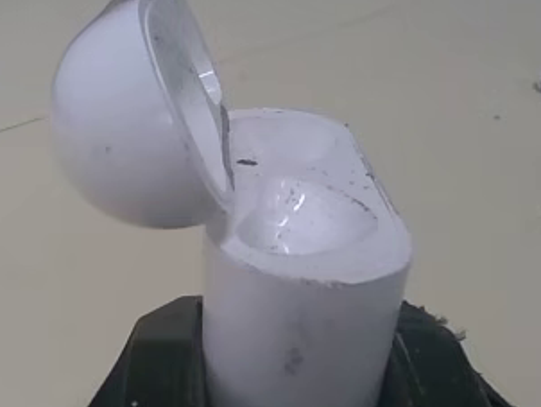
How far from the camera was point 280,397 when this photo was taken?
2.74 inches

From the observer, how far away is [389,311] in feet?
0.228

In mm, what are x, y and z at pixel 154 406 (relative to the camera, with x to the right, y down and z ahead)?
(-11, 19, 65)

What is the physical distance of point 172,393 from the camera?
67 millimetres

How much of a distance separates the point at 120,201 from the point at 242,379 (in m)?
0.022

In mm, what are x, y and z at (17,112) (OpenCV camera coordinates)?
(-100, -36, 272)

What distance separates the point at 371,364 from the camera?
0.232ft

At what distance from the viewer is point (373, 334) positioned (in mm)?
69

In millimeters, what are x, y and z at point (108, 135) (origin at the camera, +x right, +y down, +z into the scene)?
(-15, -6, 66)

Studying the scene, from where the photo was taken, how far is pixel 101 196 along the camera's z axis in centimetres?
7.1

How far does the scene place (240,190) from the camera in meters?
0.073

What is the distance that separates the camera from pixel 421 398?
0.068m

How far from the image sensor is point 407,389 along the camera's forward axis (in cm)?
7.0
